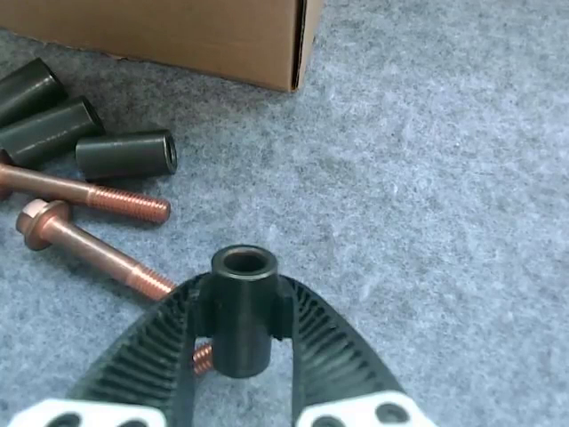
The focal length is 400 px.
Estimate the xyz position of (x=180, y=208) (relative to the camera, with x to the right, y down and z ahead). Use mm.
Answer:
(-44, -2, 162)

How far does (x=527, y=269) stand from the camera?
0.151 meters

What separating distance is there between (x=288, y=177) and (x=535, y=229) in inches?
3.87

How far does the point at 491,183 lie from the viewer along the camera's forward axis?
0.530ft

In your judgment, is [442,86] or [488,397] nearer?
[488,397]

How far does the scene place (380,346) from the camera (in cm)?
14.4

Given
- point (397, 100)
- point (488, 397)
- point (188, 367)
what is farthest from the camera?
point (397, 100)

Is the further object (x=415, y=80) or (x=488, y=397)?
(x=415, y=80)

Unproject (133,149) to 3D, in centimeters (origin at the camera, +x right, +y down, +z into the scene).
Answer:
(-6.1, -2.5, 15.5)

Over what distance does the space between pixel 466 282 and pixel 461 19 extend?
0.120m

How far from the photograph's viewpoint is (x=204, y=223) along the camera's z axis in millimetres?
160

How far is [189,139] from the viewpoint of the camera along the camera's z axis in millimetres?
172

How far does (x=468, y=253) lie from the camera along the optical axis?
15.4 cm

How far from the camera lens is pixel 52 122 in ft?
0.526

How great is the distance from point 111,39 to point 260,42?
0.069 metres

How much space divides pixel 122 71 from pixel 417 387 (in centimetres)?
17.9

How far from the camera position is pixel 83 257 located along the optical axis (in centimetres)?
14.7

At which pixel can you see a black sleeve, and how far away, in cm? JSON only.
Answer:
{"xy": [241, 334], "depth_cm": 11.6}
